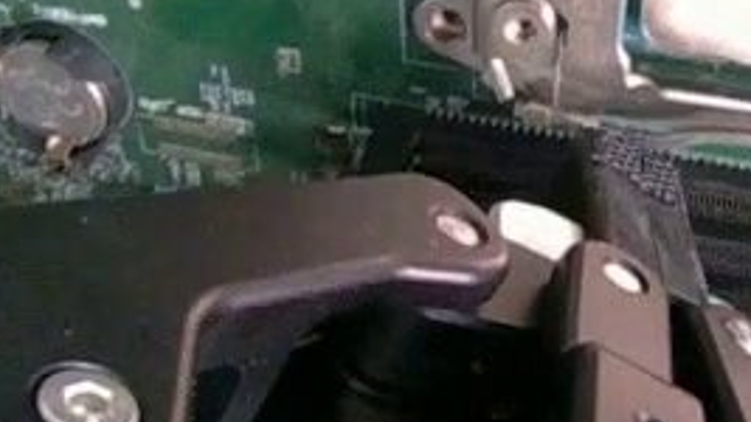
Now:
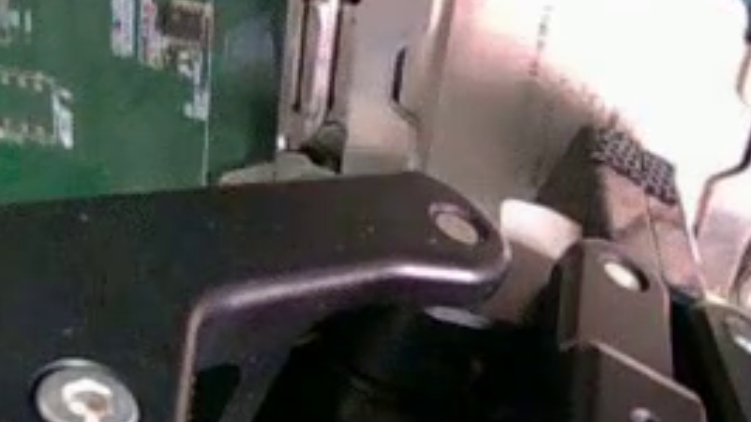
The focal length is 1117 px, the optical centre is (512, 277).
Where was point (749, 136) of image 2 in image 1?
out of view
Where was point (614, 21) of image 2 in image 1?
out of view
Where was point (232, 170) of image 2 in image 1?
out of view
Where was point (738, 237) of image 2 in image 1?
out of view
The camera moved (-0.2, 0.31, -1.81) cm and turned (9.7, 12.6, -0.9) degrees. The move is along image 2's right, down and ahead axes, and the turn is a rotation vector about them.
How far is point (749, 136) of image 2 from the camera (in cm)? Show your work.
In image 1: out of view, so can't triangulate
Depth ≈ 15.5 cm
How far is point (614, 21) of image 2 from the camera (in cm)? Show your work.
In image 1: out of view, so can't triangulate
Depth ≈ 14.6 cm
